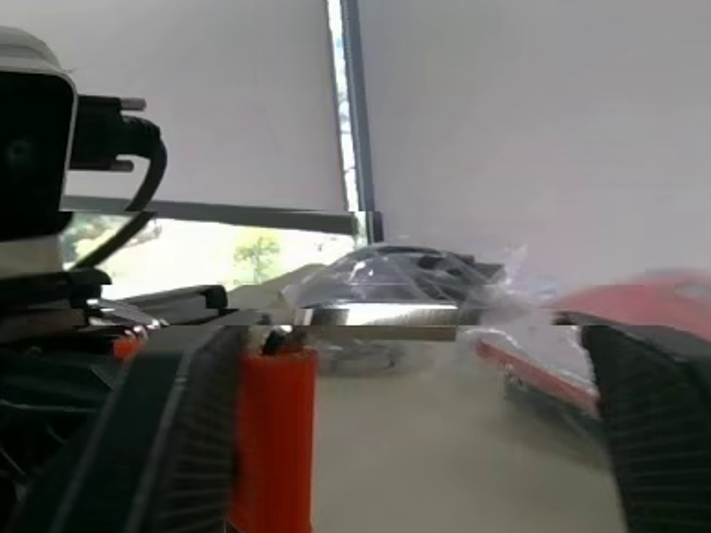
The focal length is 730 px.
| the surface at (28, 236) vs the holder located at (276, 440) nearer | The holder located at (276, 440) |
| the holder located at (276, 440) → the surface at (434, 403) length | 18 inches |
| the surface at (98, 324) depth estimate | 7 inches |
